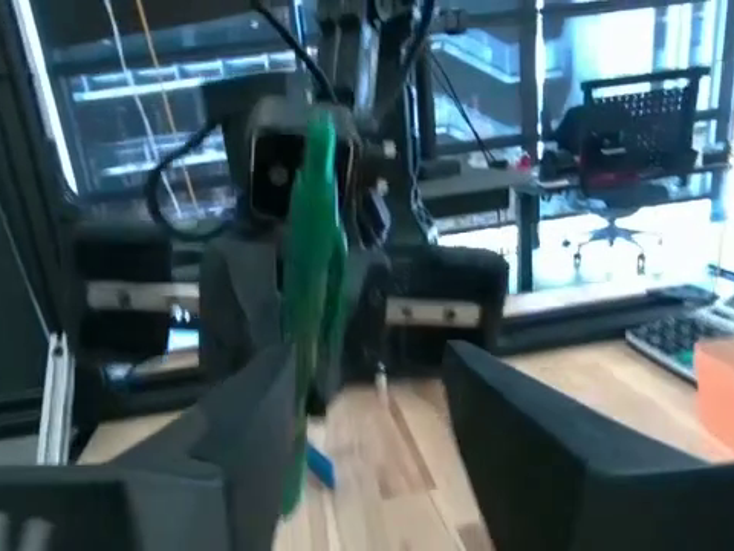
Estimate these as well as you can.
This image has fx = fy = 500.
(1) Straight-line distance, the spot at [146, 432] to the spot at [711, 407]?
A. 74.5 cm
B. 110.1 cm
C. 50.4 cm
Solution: C
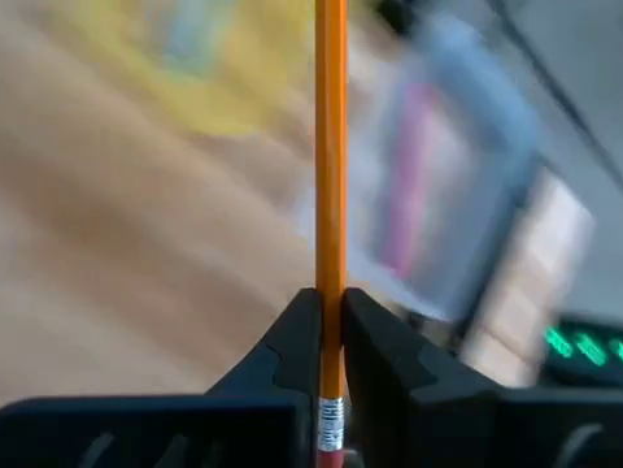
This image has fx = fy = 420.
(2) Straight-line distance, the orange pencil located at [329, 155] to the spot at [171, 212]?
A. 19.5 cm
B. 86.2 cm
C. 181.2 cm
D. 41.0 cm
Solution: A
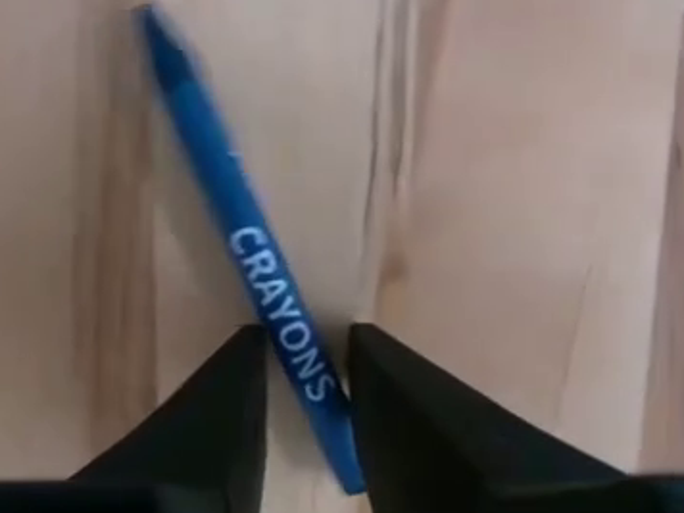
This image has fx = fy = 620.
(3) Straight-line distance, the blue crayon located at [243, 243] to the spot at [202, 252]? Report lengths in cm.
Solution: 0.9 cm
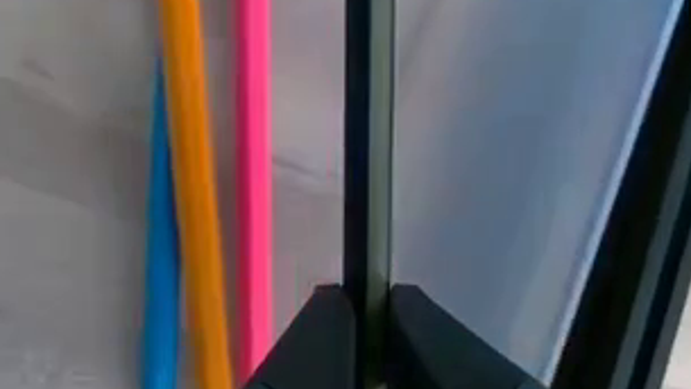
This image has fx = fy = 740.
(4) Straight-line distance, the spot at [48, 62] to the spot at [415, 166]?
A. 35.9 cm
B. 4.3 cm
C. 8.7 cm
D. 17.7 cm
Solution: C
